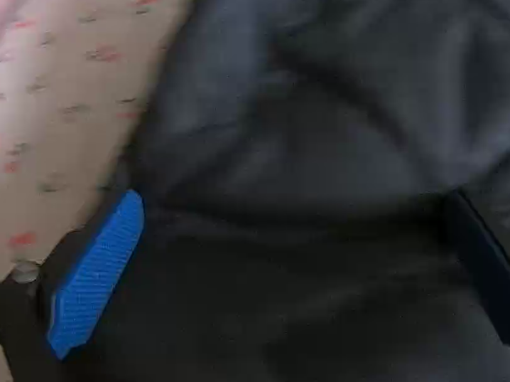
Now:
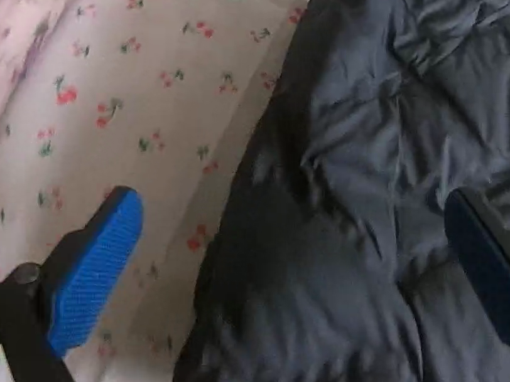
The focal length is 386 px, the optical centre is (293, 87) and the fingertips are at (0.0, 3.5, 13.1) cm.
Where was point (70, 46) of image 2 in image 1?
out of view
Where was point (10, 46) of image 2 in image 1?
out of view
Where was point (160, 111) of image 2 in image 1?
[66, 149]
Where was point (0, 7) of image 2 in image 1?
out of view
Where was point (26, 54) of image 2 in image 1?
out of view
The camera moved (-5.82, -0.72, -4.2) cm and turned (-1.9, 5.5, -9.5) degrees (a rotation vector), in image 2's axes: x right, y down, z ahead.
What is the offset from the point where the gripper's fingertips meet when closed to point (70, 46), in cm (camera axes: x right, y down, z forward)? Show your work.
Same point in image 1: out of view, so can't triangulate
Estimated depth ≈ 18.9 cm
Right of the camera ≈ -12.4 cm
Down from the camera ≈ -2.3 cm
Offset = (right, down, depth) - fingertips = (-12.4, -2.3, 18.9) - (0.0, 3.5, 13.1) = (-12.4, -5.8, 5.8) cm
Between the fingers? no
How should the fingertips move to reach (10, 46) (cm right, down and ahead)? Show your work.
Same point in image 1: out of view, so can't triangulate
Estimated depth ≈ 14.9 cm
Right of the camera ≈ -13.7 cm
Down from the camera ≈ -2.0 cm
Offset = (right, down, depth) - fingertips = (-13.7, -2.0, 14.9) - (0.0, 3.5, 13.1) = (-13.7, -5.5, 1.8) cm
Between the fingers? no
